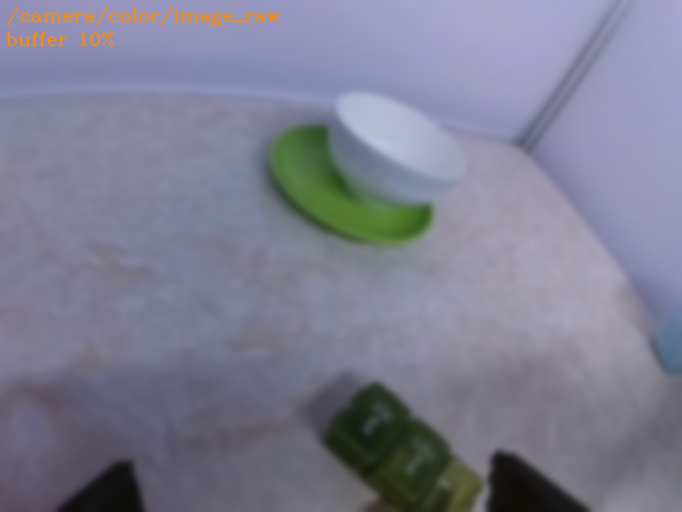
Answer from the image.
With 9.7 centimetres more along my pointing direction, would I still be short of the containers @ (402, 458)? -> no
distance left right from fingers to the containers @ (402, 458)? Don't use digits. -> right: four centimetres
